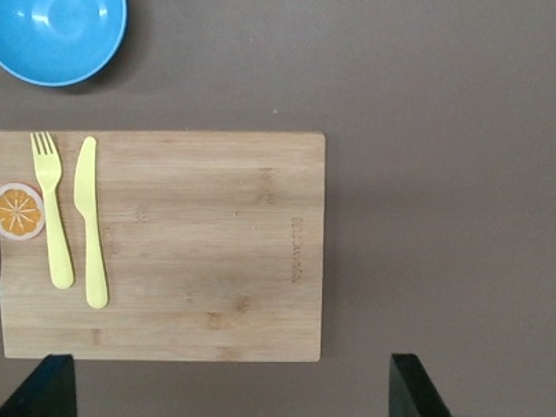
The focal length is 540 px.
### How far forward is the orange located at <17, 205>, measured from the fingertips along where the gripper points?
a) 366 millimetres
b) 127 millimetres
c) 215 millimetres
a) 366 millimetres

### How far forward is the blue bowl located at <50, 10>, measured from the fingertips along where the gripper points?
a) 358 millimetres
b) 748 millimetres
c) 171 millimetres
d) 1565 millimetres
a) 358 millimetres

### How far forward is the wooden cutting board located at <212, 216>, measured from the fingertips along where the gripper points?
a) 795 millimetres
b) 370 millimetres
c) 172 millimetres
b) 370 millimetres

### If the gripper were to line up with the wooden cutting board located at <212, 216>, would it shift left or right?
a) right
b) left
b) left

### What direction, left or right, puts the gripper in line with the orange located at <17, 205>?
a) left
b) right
a) left

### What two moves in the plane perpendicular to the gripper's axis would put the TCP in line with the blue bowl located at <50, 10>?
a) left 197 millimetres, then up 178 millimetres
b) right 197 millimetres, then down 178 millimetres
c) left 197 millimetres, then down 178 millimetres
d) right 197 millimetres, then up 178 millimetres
a) left 197 millimetres, then up 178 millimetres

